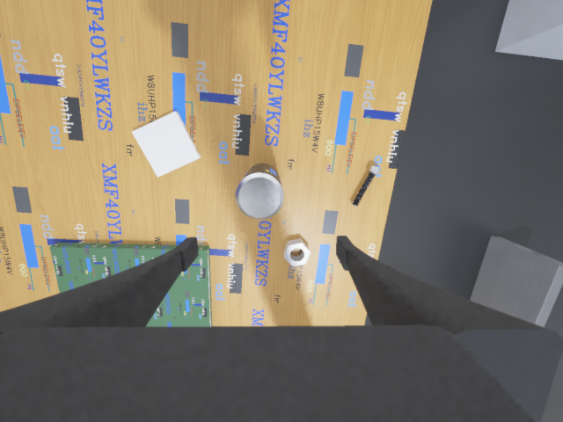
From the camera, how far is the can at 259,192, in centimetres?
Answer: Roughly 27 centimetres.
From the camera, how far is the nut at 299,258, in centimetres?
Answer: Roughly 43 centimetres.
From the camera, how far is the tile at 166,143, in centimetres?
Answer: Roughly 37 centimetres.
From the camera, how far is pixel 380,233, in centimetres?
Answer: Roughly 43 centimetres.
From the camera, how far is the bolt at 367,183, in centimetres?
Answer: Roughly 40 centimetres.
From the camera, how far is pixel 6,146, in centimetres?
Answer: Roughly 37 centimetres.
